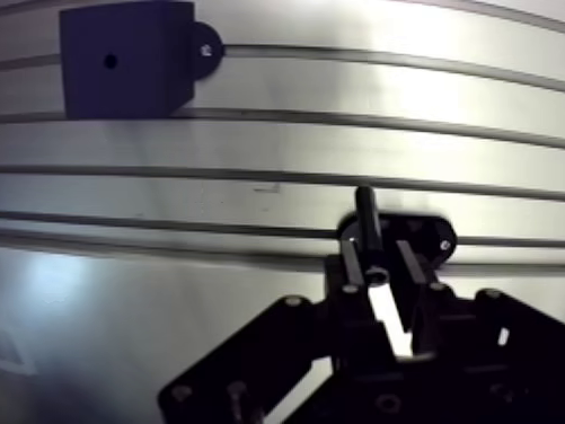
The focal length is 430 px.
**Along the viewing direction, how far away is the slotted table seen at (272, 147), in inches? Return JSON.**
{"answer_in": 13.3}

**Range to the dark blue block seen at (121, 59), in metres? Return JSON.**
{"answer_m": 0.243}

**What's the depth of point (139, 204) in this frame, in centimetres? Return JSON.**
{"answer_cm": 36.5}

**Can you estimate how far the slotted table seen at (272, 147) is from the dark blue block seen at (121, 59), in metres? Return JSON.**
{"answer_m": 0.139}

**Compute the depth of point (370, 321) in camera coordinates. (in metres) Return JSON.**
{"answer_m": 0.113}

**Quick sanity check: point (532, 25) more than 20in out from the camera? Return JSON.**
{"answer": false}

